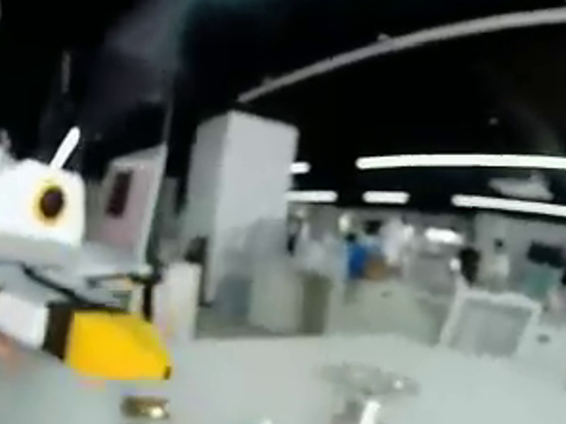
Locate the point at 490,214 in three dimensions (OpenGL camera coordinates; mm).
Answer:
(2690, 88, -4819)

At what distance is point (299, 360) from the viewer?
0.736 m

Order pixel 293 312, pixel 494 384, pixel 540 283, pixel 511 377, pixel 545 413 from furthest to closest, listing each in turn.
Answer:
1. pixel 540 283
2. pixel 293 312
3. pixel 511 377
4. pixel 494 384
5. pixel 545 413

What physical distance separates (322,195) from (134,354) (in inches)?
230.34

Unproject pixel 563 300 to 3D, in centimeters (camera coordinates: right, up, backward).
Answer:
(291.9, -72.0, -340.9)

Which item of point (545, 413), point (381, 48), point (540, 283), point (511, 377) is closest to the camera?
point (545, 413)

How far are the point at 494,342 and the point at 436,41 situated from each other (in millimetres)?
2358

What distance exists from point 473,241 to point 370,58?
2.850m

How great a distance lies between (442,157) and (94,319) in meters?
5.404

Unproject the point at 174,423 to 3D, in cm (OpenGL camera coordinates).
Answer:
(-12.2, -23.6, -40.1)

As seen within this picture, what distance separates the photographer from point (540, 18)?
209.8cm

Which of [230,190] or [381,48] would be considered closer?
[381,48]

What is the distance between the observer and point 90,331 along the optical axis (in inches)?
6.14

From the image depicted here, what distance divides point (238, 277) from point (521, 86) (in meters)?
3.634

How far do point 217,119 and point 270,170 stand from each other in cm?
94.4

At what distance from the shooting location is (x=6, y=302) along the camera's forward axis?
162 millimetres

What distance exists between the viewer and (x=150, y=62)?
71.1 centimetres

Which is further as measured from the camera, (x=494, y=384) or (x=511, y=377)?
(x=511, y=377)

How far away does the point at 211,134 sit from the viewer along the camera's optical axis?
16.642ft

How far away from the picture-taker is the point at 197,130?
17.665 ft

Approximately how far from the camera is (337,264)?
330.8 cm

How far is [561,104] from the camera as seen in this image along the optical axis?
3.175m
